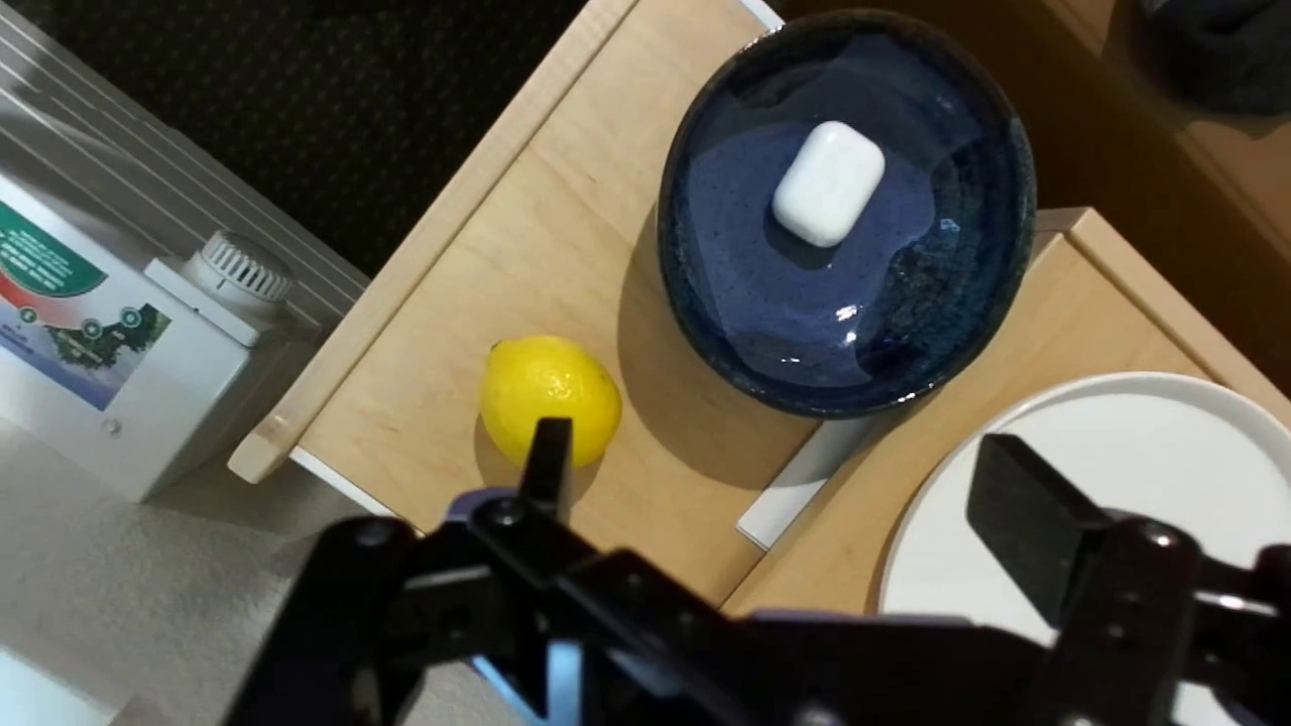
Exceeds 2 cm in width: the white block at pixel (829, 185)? yes
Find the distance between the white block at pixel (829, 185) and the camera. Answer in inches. Roughly 14.5 in.
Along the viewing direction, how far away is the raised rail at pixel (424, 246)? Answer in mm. It's roughly 391 mm from the lens.
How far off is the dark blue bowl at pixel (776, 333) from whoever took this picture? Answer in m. 0.394 m or so.
